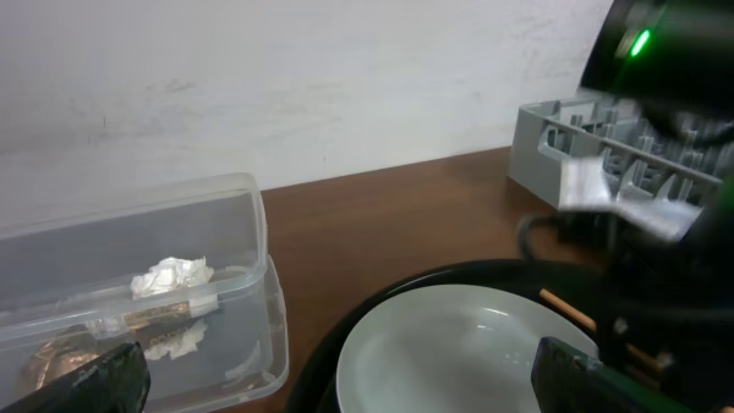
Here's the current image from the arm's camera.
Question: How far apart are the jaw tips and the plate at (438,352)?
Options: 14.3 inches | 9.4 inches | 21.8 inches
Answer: 9.4 inches

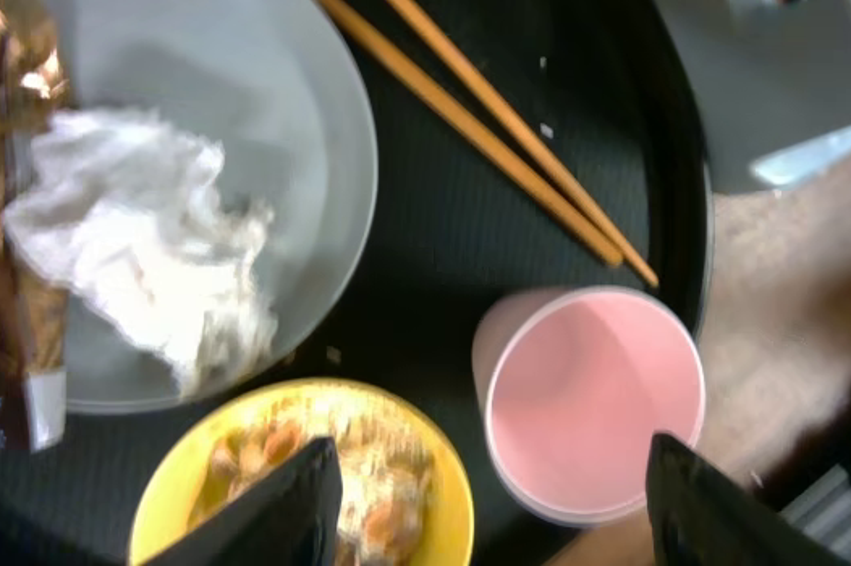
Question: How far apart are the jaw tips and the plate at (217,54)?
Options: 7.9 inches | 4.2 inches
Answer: 7.9 inches

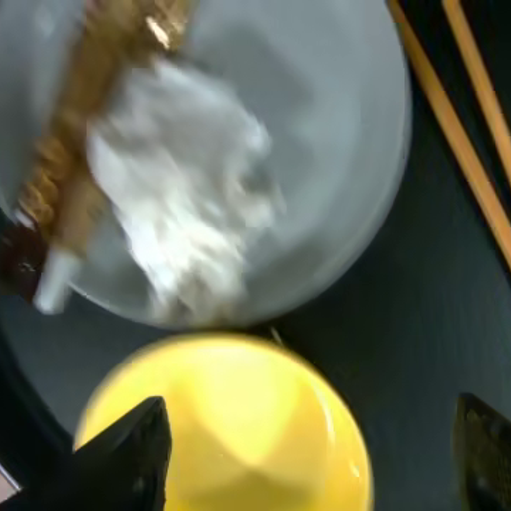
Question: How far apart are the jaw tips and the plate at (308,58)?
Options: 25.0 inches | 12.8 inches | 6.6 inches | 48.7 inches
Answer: 6.6 inches

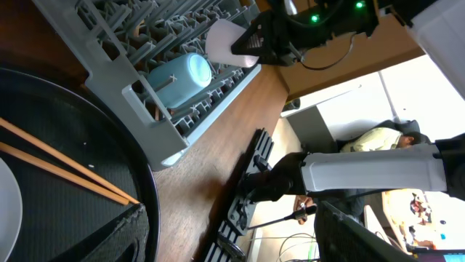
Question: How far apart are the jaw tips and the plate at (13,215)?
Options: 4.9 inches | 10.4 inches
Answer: 10.4 inches

